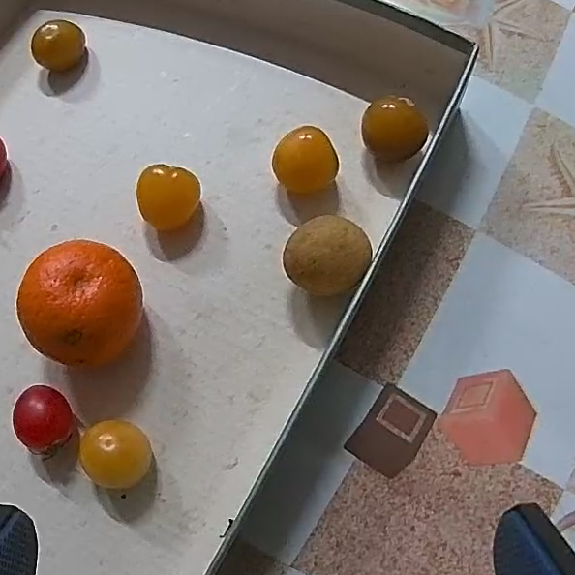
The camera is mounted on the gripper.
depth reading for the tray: 0.22 metres
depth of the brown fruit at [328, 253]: 0.17 metres
